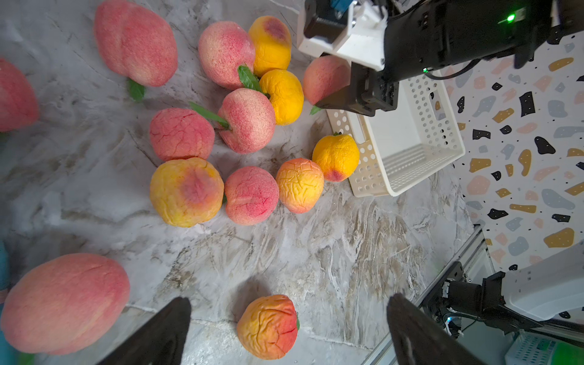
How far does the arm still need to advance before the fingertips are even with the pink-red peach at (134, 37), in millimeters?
About 170 mm along the axis.
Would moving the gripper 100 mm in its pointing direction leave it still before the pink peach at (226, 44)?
yes
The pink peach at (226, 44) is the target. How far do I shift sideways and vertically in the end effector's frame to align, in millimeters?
You'd move 72 mm left and 121 mm up.
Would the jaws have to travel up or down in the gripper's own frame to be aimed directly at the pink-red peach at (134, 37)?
Shift up.
